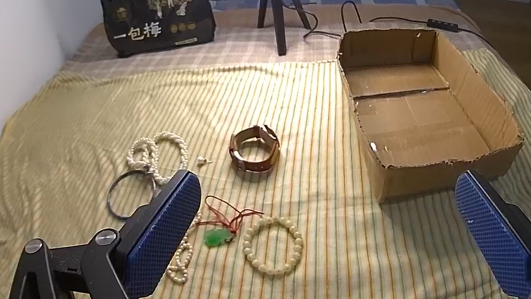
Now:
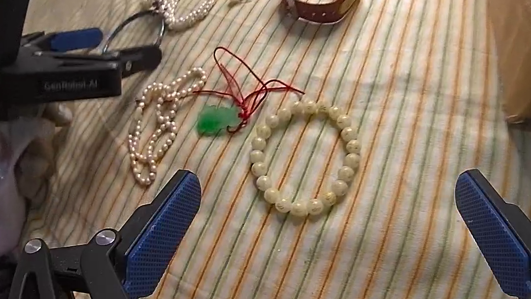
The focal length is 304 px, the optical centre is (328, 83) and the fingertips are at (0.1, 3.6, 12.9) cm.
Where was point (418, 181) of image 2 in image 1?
[336, 243]
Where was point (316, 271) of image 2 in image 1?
out of view
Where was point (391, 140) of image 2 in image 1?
[316, 228]
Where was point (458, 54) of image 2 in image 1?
[343, 173]
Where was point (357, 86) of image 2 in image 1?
[290, 204]
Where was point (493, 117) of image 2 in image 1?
[369, 202]
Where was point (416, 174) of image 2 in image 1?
[333, 240]
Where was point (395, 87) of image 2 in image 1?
[311, 200]
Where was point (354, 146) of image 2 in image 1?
[298, 234]
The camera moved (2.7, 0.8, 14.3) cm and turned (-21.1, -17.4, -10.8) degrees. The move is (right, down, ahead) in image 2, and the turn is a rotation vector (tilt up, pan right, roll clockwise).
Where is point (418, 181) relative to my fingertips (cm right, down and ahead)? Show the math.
Match in image 1: (336, 243)
Lens distortion: too large to triangulate
Estimated depth ≈ 13.8 cm
Right of the camera ≈ 4.4 cm
Down from the camera ≈ 4.7 cm
From the fingertips = (right, down, depth) - fingertips = (4.4, 4.7, 13.8) - (0.1, 3.6, 12.9) = (4.3, 1.1, 0.9) cm
Between the fingers? maybe
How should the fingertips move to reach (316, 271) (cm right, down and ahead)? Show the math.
Match in image 1: out of view, so can't triangulate
Estimated depth ≈ 11.9 cm
Right of the camera ≈ -0.5 cm
Down from the camera ≈ 8.5 cm
From the fingertips = (right, down, depth) - fingertips = (-0.5, 8.5, 11.9) - (0.1, 3.6, 12.9) = (-0.6, 4.9, -1.0) cm
Between the fingers? no
